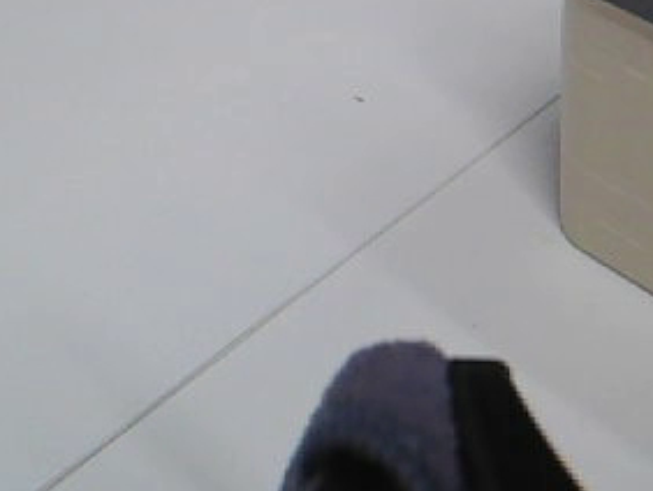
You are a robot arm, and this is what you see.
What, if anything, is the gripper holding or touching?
Nothing that can be seen
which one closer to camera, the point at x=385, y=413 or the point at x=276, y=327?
Of the point at x=385, y=413 and the point at x=276, y=327, the camera is closer to the point at x=385, y=413.
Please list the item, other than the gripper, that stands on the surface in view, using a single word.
Container
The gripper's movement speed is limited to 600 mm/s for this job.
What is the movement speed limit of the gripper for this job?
The movement speed limit of the gripper is 600 mm/s.
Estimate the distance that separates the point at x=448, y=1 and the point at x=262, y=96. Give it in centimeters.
The point at x=448, y=1 and the point at x=262, y=96 are 16.5 cm apart.
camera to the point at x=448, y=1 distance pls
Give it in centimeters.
Looking through the camera, the point at x=448, y=1 is about 83.0 cm away.
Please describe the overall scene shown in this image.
The image shows a pale, smooth surface crossed diagonally by a thin dark seam, with a small dark speck on it. Part of a beige, box-like object with a rounded corner is visible at the upper right. The dark gripper, with a fuzzy greyish-purple part beside a black part, enters from the bottom edge.
